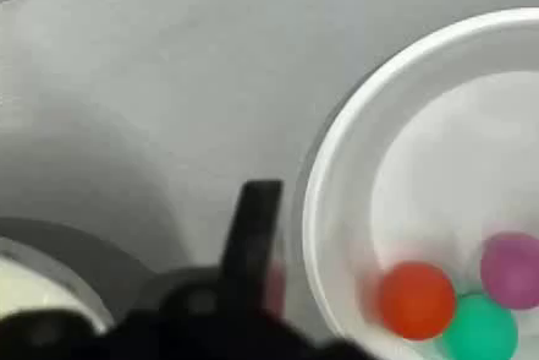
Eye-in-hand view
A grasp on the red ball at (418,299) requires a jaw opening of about 39 mm.
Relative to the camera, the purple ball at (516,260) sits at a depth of 451 mm.
